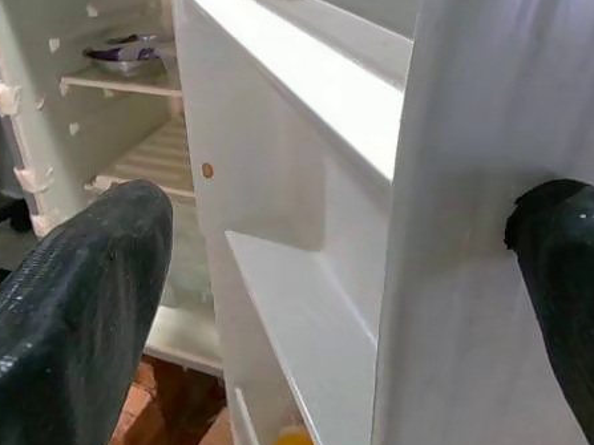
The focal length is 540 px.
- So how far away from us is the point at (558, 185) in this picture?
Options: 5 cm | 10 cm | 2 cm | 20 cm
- 10 cm
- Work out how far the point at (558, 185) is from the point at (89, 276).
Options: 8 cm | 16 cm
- 8 cm
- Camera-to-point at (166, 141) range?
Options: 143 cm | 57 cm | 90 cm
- 90 cm
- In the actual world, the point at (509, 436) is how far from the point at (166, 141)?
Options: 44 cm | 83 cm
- 83 cm
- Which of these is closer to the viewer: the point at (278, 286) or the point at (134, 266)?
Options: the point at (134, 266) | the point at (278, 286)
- the point at (134, 266)
